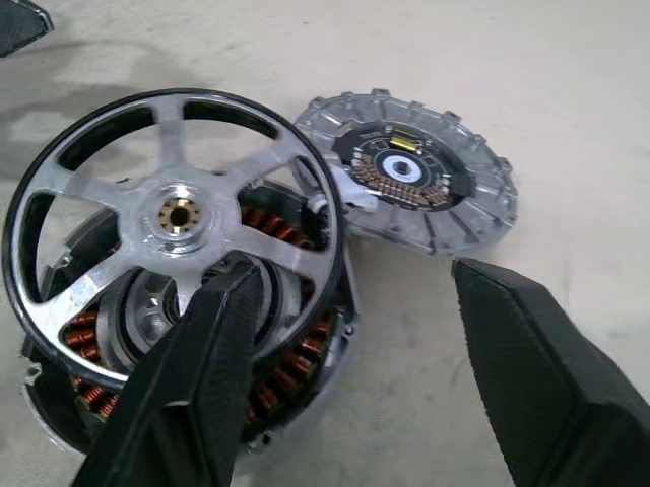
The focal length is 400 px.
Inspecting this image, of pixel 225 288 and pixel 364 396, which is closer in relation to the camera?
pixel 225 288

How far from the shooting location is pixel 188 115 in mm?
112

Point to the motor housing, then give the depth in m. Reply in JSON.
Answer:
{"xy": [294, 380], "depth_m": 0.108}

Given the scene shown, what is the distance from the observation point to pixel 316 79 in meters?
0.218

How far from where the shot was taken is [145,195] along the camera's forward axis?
0.099m

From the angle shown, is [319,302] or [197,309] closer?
[197,309]

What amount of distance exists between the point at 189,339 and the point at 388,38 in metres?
0.233

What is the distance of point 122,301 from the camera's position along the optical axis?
107mm

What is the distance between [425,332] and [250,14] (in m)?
0.228

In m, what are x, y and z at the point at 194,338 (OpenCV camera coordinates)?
(-0.021, 0.016, 0.068)

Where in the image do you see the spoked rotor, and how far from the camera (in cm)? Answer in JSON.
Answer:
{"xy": [172, 217], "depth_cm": 9.9}

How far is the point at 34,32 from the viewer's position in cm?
13.7

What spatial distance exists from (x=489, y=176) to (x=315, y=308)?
0.095m

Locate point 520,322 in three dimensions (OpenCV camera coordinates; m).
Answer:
(0.035, 0.014, 0.069)

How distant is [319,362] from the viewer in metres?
0.110

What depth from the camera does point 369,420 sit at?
0.389ft

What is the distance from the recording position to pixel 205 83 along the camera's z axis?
216 mm

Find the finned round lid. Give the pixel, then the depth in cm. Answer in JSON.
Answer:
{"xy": [407, 167], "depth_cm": 15.6}

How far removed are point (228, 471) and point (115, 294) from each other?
0.059 m

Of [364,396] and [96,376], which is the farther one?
[364,396]
